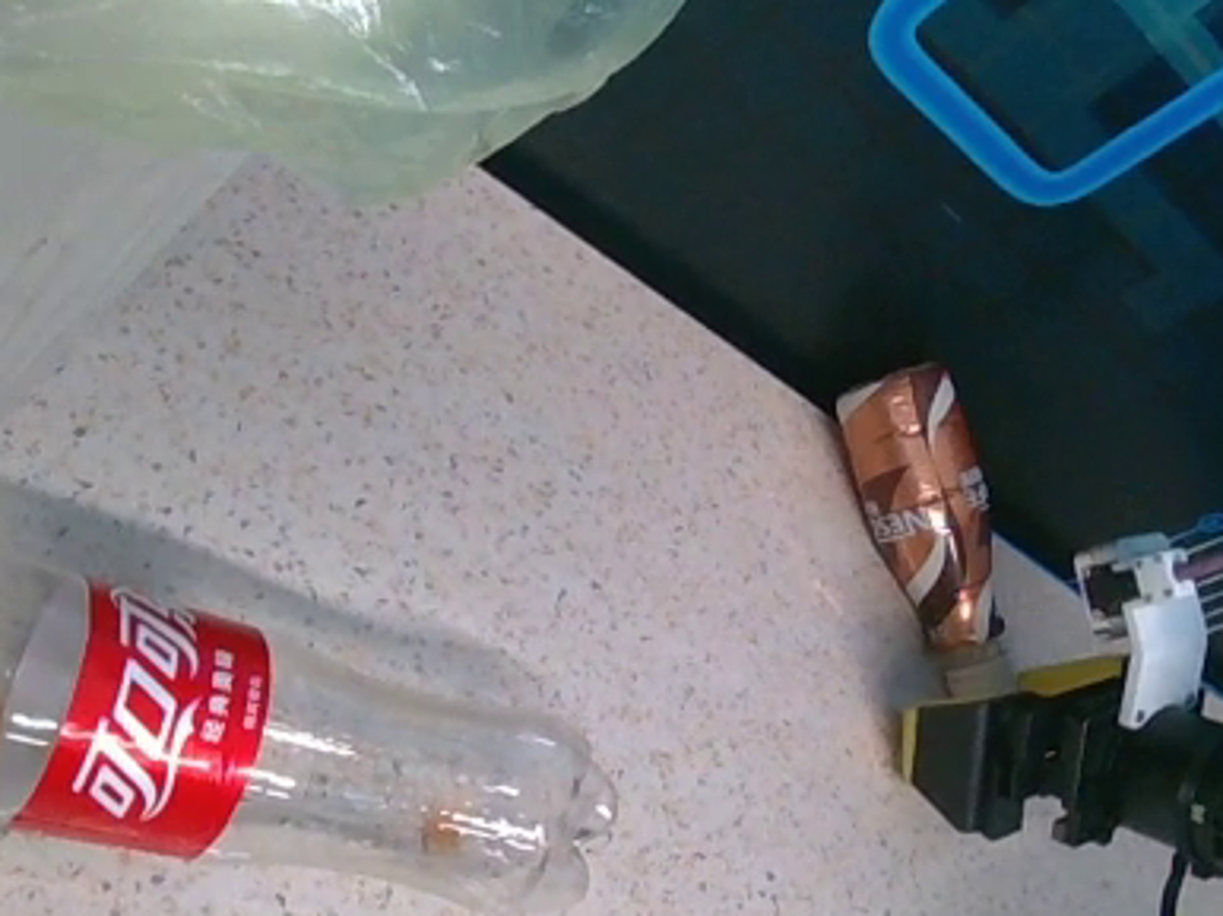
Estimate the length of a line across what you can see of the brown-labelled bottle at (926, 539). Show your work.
Real span ~ 5.4 cm
Edge pixels: (883, 554), (991, 518)
Span in the image = sqrt((991 - 883)**2 + (554 - 518)**2) = 114 px
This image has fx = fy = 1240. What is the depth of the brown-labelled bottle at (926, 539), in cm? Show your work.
Depth = focal length * real span / span in the image = 1240 * 5.4 / 114 = 58.7 cm
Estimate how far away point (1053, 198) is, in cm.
53.2
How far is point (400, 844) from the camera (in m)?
0.328
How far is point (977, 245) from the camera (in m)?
0.559
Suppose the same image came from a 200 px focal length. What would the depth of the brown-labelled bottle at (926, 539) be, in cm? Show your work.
Depth = focal length * real span / span in the image = 200 * 5.4 / 114 = 9.5 cm
